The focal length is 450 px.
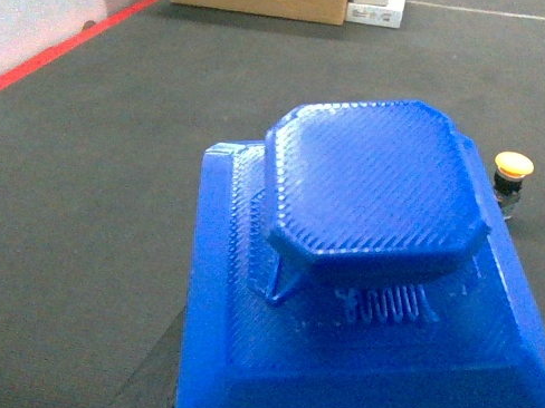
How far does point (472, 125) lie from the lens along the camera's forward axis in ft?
2.387

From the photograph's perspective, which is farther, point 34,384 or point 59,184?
point 59,184

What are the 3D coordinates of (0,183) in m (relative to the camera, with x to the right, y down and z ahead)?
(-0.319, -0.025, 0.547)

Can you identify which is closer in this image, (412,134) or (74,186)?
(412,134)

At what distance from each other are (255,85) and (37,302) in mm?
531

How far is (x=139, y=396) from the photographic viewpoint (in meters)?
0.067

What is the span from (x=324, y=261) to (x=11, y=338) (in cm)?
40.7

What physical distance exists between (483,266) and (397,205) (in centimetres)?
1.7

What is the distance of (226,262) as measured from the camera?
0.067 metres

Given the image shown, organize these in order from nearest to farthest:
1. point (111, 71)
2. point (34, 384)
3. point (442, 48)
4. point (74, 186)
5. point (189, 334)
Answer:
1. point (189, 334)
2. point (34, 384)
3. point (74, 186)
4. point (111, 71)
5. point (442, 48)

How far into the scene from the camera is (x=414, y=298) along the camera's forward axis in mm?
62

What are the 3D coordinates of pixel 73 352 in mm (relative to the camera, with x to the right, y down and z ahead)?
(-160, 120, 374)

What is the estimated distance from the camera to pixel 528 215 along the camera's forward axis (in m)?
0.525

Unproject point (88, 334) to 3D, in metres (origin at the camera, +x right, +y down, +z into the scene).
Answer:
(-0.152, 0.109, 0.386)

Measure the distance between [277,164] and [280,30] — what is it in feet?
3.546

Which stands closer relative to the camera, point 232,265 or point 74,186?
point 232,265

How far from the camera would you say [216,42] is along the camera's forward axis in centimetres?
97.9

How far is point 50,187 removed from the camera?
544mm

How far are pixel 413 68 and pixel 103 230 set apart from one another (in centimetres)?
71.1

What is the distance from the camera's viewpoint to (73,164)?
0.586 metres

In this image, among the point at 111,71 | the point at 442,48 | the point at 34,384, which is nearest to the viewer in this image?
the point at 34,384

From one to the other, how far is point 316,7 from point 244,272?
1154 millimetres

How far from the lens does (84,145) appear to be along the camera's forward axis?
2.045ft
